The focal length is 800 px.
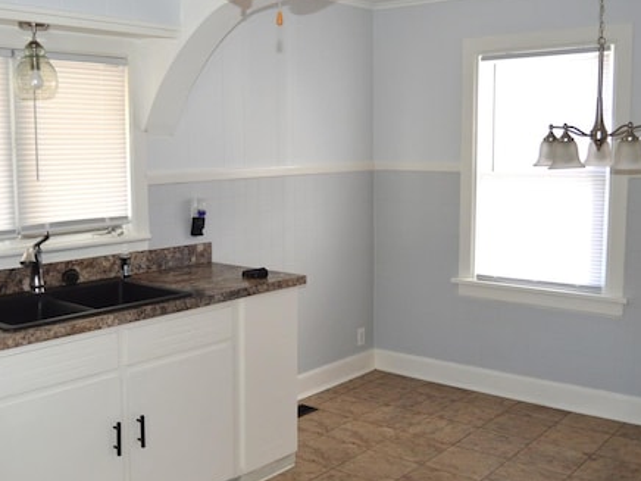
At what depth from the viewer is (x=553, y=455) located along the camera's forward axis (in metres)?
4.17

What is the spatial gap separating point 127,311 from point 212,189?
4.35 ft

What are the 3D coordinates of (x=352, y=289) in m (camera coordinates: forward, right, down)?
(5.34, 0.21, 0.32)

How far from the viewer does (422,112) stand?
5.19 metres

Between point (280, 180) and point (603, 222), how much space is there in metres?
1.85

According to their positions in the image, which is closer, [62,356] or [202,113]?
[62,356]

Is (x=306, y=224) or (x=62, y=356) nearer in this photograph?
(x=62, y=356)

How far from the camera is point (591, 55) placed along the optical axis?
14.9 ft

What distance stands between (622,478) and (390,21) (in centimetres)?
308

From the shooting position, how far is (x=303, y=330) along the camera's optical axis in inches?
193

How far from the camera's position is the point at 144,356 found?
3138 millimetres

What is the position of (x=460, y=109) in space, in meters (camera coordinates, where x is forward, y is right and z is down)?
(5.02, 0.87, -0.82)

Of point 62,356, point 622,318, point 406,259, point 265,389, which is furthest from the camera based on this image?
point 406,259

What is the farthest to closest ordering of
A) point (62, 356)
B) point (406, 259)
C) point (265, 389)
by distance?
1. point (406, 259)
2. point (265, 389)
3. point (62, 356)

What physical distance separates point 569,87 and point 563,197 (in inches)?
24.9

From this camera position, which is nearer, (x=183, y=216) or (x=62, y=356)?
(x=62, y=356)

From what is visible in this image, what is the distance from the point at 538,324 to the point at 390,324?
1043 millimetres

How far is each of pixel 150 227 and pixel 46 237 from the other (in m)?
0.67

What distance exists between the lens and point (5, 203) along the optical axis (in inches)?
132

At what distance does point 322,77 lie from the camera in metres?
4.93

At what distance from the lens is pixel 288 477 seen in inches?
151

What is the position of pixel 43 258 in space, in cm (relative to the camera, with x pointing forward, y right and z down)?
(345, -121, 8)

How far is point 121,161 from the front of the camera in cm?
381
